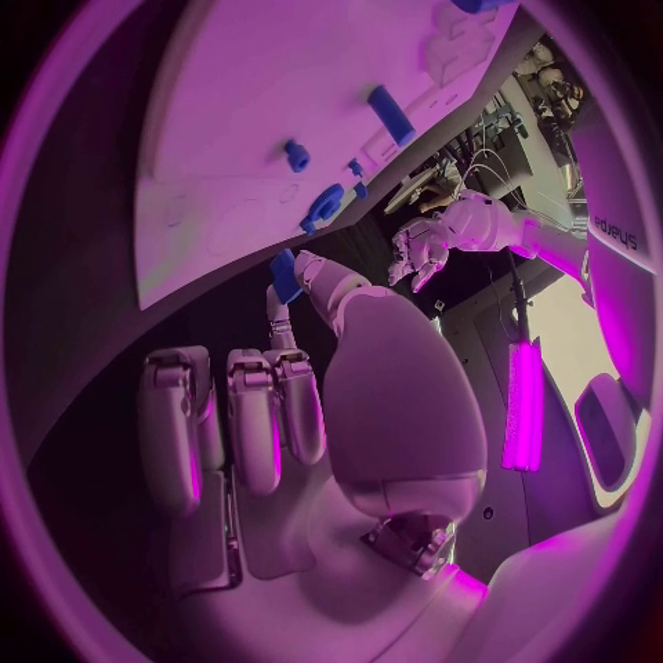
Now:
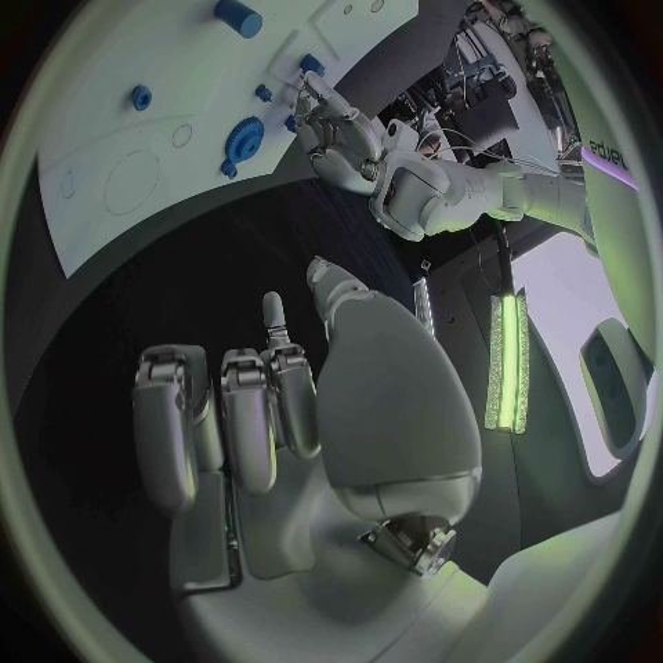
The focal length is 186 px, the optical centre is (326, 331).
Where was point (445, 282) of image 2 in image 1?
[458, 322]
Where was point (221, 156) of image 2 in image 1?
[305, 214]
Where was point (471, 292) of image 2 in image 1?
[485, 333]
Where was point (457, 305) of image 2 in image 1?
[471, 347]
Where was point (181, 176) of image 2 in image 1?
[272, 228]
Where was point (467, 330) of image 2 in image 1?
[481, 372]
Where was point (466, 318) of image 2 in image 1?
[479, 359]
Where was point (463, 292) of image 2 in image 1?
[477, 333]
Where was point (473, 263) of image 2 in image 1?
[486, 304]
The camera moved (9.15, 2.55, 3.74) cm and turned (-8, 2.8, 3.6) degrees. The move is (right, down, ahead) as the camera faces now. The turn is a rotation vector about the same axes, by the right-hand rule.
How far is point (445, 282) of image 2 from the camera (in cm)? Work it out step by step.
In image 1: (458, 322)
Lens distortion: too large to triangulate
Depth by eye ≈ 217.3 cm
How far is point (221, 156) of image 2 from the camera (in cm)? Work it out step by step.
In image 1: (305, 214)
Lens distortion: too large to triangulate
Depth by eye ≈ 18.8 cm
